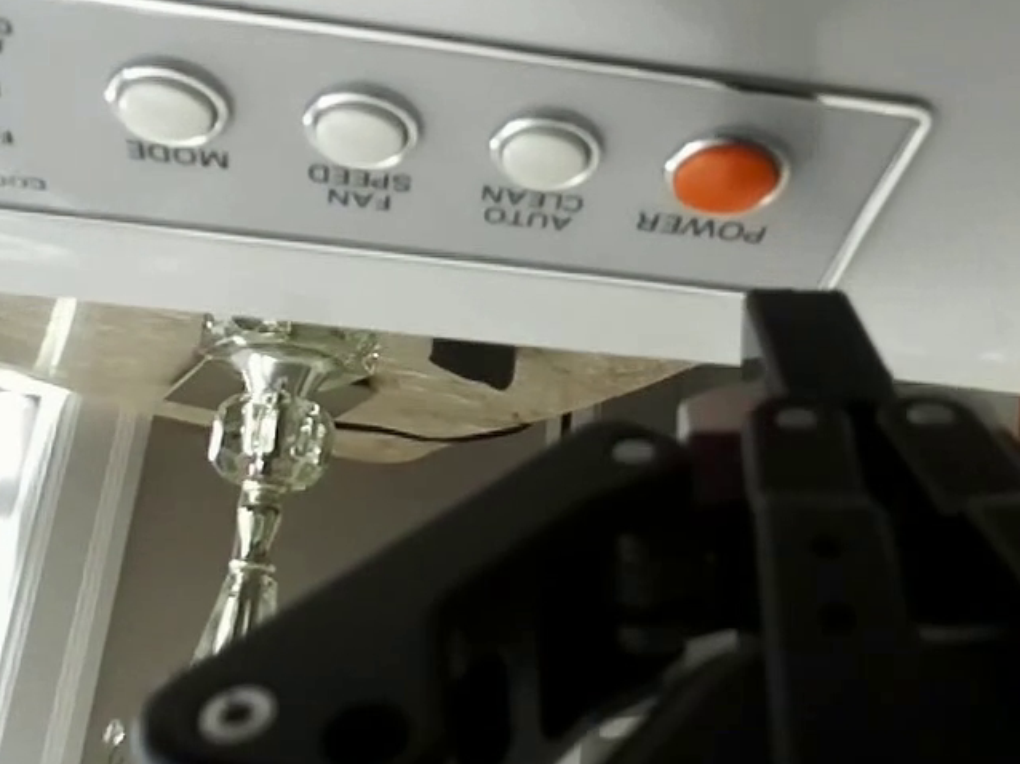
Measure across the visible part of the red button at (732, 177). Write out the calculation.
Actual size ≈ 1.6 cm
Opposite edges: (670, 177), (782, 177)
Apparent size = 782 − 670 = 112 px
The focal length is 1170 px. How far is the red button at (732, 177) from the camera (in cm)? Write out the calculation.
Depth = focal length × actual size / apparent size = 1170 × 1.6 / 112 = 16.7 cm
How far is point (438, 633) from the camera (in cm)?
9.3
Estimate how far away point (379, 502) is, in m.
1.309
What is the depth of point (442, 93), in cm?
15.9
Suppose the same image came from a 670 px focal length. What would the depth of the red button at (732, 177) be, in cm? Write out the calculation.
Depth = focal length × actual size / apparent size = 670 × 1.6 / 112 = 9.6 cm
